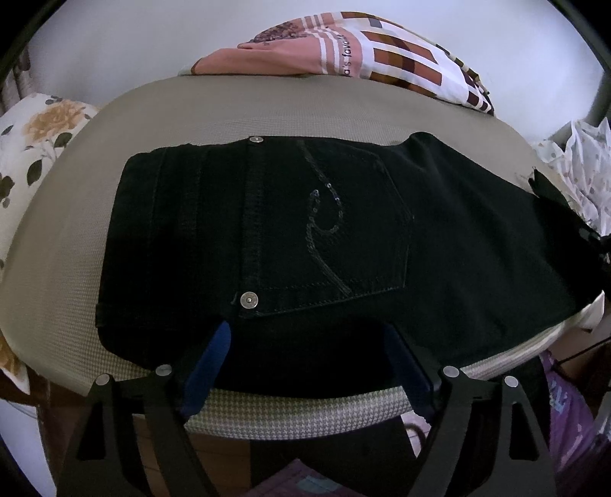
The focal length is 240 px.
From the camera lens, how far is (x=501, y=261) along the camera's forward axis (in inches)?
6.16

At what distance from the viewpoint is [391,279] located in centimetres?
13.8

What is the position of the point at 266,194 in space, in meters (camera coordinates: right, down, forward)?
(-0.024, -0.039, 0.138)

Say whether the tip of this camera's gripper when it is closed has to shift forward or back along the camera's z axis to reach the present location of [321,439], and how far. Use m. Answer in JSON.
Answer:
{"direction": "back", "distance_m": 0.022}

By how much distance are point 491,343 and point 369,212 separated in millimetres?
136

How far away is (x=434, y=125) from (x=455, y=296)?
311 mm

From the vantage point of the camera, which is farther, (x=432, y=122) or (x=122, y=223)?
(x=432, y=122)

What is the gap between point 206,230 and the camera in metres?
0.125

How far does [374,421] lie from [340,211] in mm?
133

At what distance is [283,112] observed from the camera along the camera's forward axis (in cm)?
26.4

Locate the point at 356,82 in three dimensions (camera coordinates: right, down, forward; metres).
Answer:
(0.095, -0.333, 0.345)

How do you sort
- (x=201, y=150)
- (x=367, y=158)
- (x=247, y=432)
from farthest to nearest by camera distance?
(x=367, y=158) > (x=201, y=150) > (x=247, y=432)

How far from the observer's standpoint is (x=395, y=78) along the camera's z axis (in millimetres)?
336

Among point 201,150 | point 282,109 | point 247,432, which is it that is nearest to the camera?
point 247,432

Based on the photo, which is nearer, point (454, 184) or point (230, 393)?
point (230, 393)

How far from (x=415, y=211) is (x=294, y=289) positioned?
0.108 metres

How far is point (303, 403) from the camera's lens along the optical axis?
0.112 meters

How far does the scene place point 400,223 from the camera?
0.155 m

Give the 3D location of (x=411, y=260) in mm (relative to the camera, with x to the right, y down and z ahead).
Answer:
(71, 1, 146)

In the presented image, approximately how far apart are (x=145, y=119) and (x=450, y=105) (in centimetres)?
61.5

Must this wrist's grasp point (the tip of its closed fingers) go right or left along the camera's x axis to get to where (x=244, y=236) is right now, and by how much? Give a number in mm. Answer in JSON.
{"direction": "left", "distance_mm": 35}

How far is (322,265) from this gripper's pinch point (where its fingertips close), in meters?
0.033

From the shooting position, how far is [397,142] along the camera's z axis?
9.83 inches

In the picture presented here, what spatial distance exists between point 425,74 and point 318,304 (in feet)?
1.666

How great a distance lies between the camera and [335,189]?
15.2cm

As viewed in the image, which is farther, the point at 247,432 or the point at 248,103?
the point at 248,103

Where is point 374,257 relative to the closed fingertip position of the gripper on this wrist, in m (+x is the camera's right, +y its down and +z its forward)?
(0.043, -0.035, 0.012)
